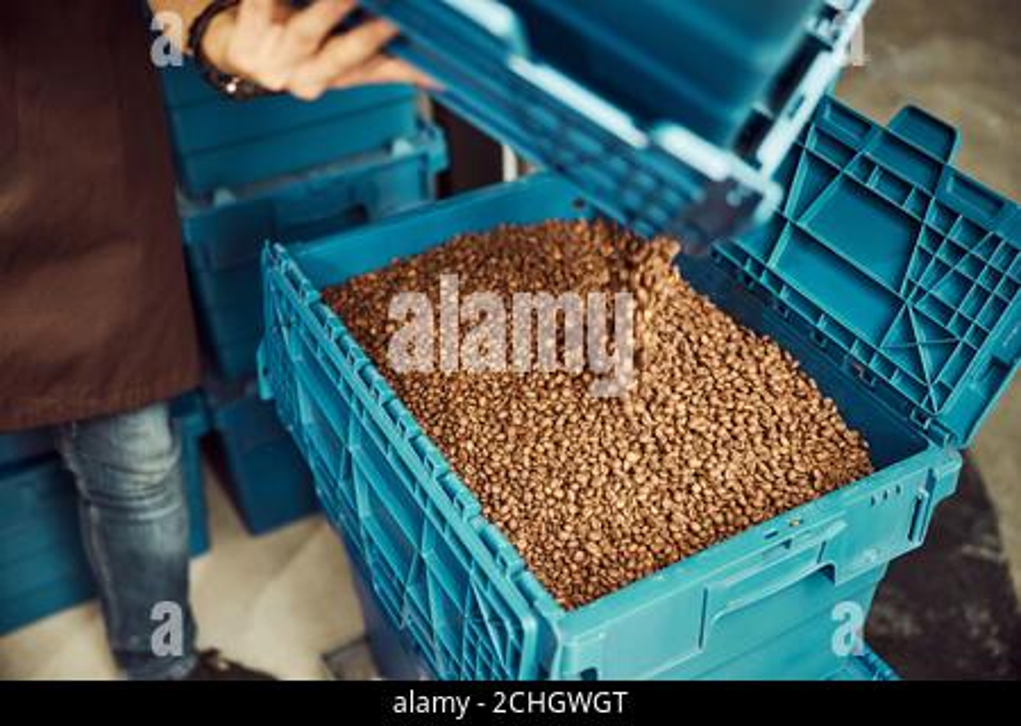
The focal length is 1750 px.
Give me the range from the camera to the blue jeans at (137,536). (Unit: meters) 2.13 m
